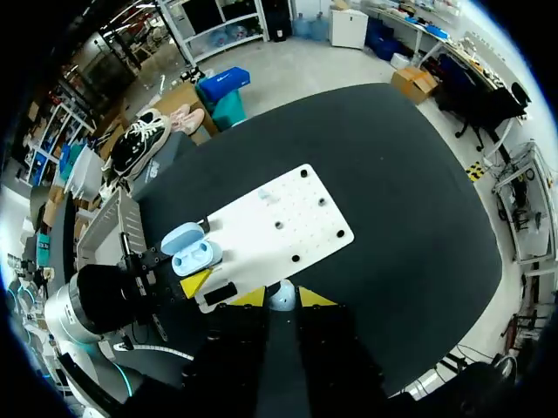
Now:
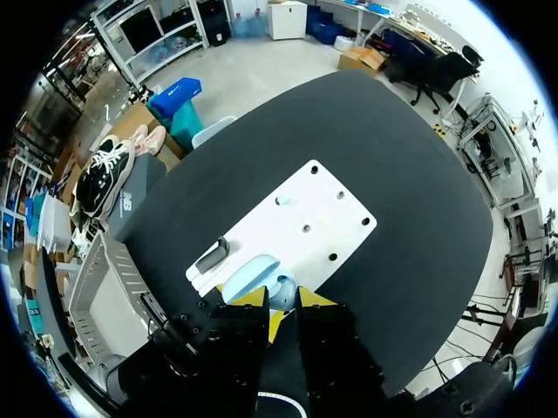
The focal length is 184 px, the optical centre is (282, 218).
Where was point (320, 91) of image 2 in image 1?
[339, 101]
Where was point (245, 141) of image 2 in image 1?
[253, 137]
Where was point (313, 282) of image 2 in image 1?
[267, 277]
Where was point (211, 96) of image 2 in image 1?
[260, 89]
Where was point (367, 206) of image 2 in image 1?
[348, 220]
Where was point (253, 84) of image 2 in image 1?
[303, 85]
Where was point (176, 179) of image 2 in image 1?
[191, 160]
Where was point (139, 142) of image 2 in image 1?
[178, 120]
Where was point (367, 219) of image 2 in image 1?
[342, 231]
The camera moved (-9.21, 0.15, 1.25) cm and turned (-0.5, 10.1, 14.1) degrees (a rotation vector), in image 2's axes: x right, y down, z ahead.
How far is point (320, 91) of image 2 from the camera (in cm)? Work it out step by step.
In image 1: (339, 101)
Lens distortion: too large to triangulate
Estimated depth: about 36.2 cm
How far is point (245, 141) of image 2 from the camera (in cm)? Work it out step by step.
In image 1: (253, 137)
Lens distortion: too large to triangulate
Estimated depth: about 33.0 cm
